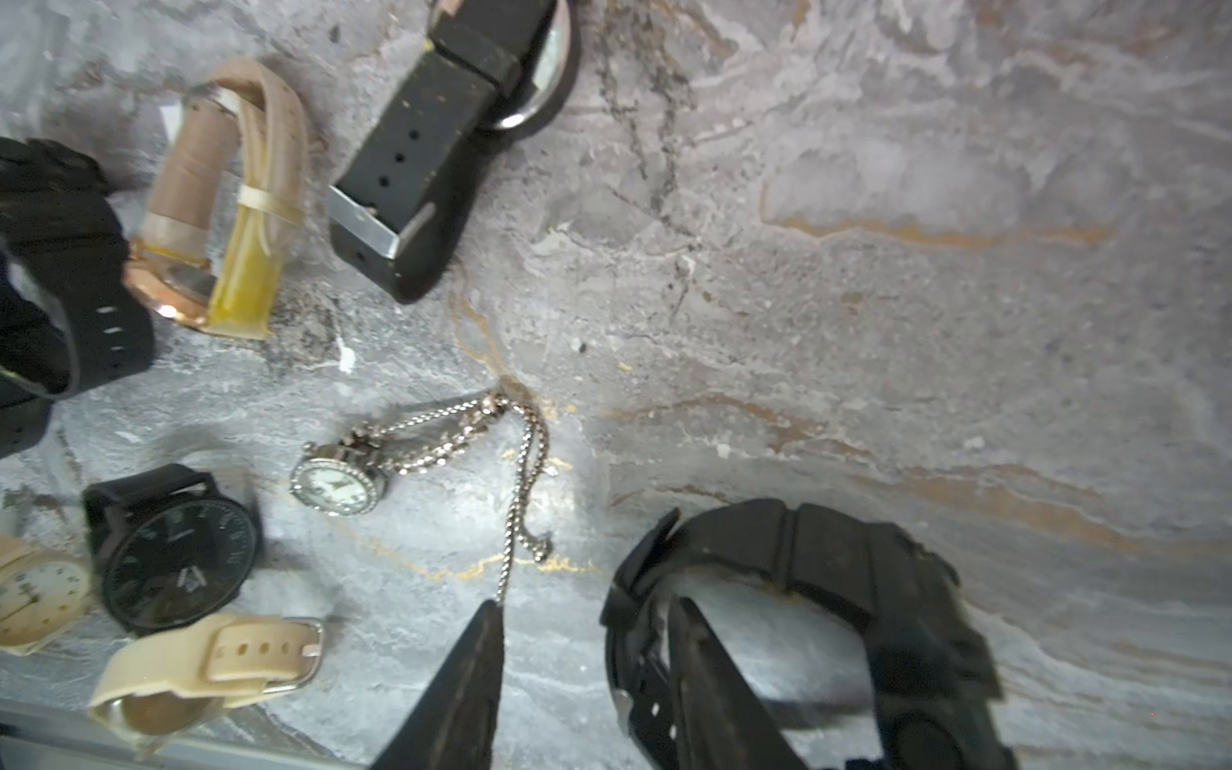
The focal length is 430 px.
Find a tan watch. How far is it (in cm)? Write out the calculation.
Location: (246, 108)
Edges: (187, 326), (268, 70)
Apparent span = sqrt((268 - 187)^2 + (326 - 70)^2) = 269 px
Physical span ≈ 7.3 cm
Distance = focal length * physical span / apparent span = 430 * 7.3 / 269 = 11.7 cm
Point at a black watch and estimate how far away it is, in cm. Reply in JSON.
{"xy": [173, 536], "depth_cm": 13.9}
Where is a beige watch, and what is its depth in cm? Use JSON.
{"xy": [233, 661], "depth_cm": 12.9}
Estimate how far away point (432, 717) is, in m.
0.065
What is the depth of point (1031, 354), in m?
0.097
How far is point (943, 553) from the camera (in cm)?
10.6
